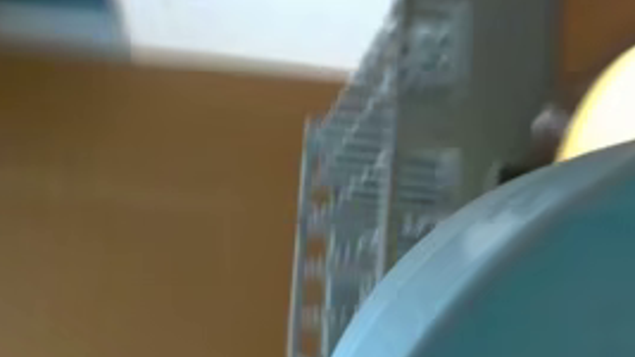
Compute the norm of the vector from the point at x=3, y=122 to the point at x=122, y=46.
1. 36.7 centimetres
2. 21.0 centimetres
2

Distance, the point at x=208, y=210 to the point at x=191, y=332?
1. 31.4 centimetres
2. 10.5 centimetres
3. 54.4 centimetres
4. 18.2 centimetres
4

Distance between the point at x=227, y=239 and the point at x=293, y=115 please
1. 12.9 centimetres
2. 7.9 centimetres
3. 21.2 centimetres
3

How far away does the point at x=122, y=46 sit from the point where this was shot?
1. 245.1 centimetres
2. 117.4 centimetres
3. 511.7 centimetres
2

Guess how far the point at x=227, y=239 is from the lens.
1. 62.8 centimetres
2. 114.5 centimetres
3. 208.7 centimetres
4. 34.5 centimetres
2

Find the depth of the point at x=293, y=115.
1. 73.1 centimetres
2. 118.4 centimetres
2

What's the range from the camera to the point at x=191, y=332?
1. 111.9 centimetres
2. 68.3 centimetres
1

